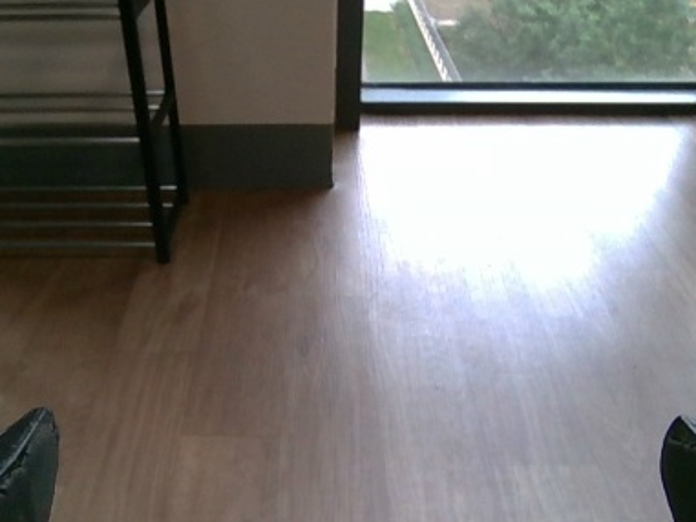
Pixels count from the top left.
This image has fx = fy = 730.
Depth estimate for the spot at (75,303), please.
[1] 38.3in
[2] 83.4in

[1] 38.3in

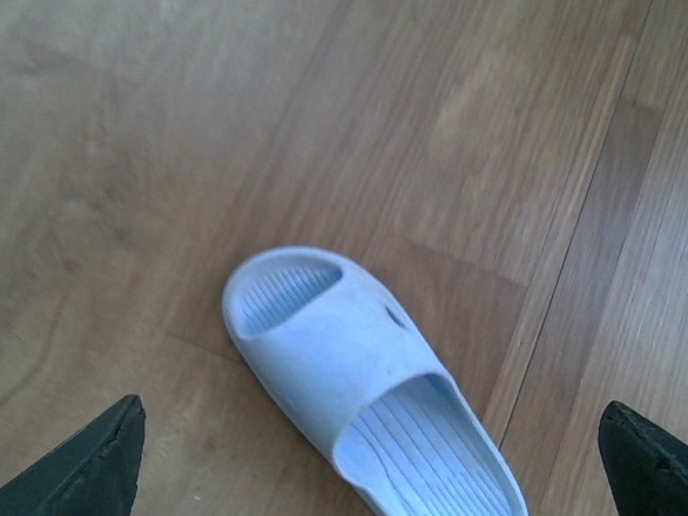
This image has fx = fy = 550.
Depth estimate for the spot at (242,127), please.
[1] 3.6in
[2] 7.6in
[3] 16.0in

[3] 16.0in

